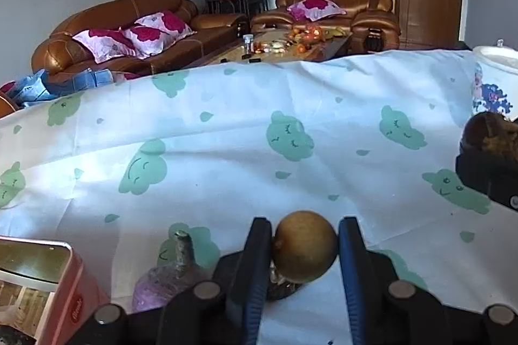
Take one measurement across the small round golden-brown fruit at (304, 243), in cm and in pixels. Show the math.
Actual span ≈ 2.7 cm
Edge pixels: (304, 210), (304, 282)
Apparent span = 282 - 210 = 72 px
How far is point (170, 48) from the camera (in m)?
2.429
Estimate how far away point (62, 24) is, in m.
2.006
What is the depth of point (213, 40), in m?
2.785
